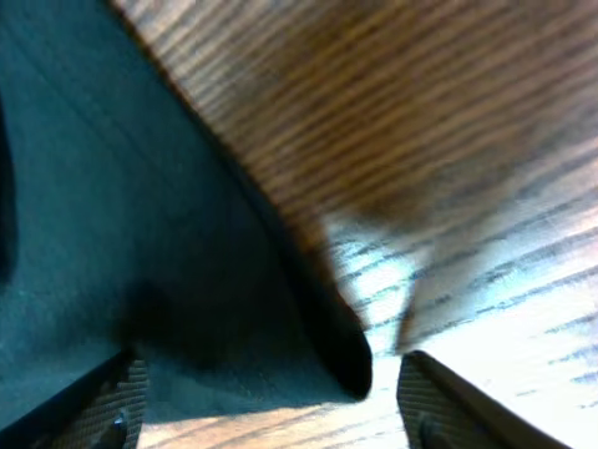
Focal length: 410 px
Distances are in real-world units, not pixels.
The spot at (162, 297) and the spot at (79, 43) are six centimetres apart.
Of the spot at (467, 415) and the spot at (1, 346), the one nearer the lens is the spot at (467, 415).
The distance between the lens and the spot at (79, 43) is seven centimetres.
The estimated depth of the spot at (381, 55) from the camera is seven centimetres.
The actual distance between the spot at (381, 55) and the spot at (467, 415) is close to six centimetres.
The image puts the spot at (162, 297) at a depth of nine centimetres.
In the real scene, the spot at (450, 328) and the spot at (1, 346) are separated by eleven centimetres, point to point.
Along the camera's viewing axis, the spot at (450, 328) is ten centimetres out.
